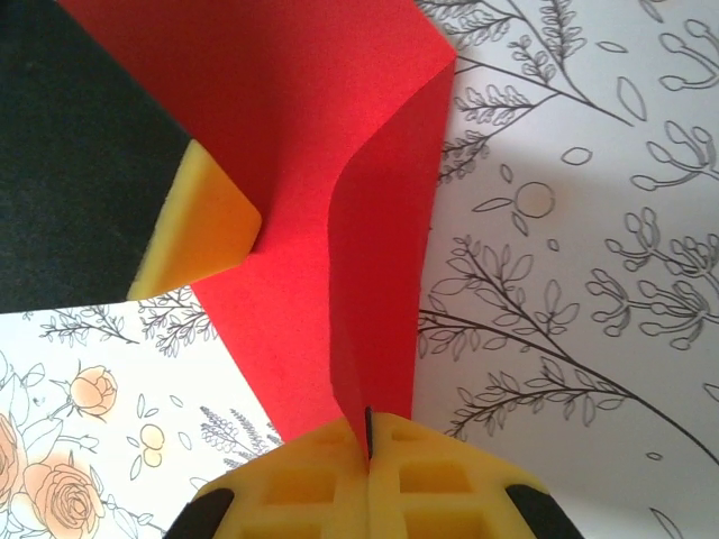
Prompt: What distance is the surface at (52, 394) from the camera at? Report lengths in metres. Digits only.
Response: 0.15

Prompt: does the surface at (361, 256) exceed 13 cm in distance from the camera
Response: No

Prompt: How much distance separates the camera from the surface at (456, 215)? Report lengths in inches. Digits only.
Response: 4

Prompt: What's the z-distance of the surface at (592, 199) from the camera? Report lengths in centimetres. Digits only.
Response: 10

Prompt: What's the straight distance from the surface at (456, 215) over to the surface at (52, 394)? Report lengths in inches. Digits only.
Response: 6

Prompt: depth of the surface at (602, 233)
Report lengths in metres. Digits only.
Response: 0.10

